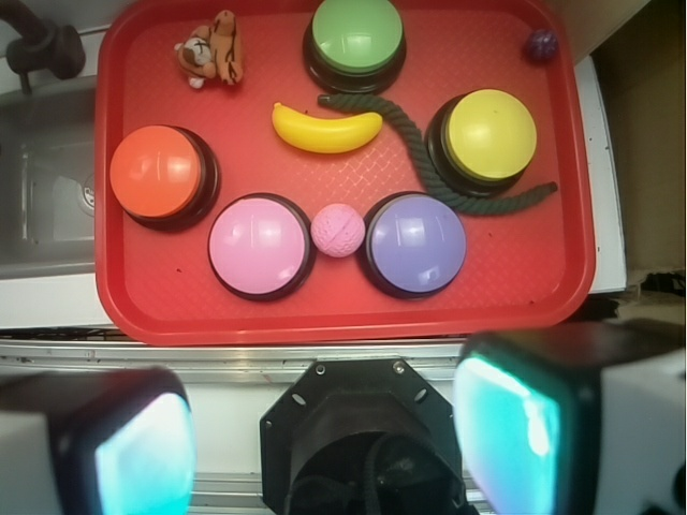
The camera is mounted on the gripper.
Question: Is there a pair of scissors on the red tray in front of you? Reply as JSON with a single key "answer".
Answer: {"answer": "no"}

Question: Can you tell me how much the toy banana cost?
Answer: Can't tell from a photo.

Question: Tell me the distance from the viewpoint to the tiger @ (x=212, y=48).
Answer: approximately 26.5 cm

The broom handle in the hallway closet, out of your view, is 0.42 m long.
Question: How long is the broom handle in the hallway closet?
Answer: 0.42 m

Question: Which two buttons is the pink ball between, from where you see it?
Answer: The pink ball is between the pink button and the purple button.

